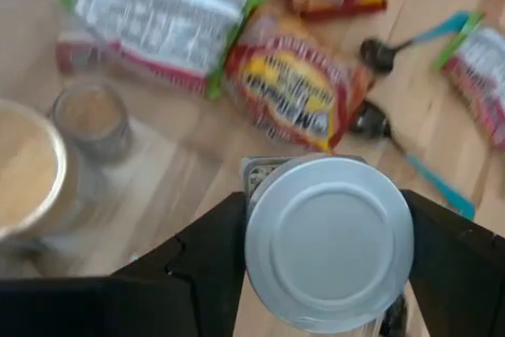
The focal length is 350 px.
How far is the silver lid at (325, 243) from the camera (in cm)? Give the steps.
True size ≈ 4.4 cm
Edges: (243, 245), (413, 241)
Size in the image = √((413 − 243)² + (245 − 241)²) = 170 px
Distance = focal length × true size ÷ size in the image = 350 × 4.4 ÷ 170 = 9.1 cm
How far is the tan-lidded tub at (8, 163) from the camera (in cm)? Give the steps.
True size ≈ 5.7 cm
Edges: (8, 100), (8, 237)
Size in the image = 237 − 100 = 137 px
Distance = focal length × true size ÷ size in the image = 350 × 5.7 ÷ 137 = 14.6 cm
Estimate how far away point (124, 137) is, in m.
0.264
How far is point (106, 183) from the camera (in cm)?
25.6
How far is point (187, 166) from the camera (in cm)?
27.9
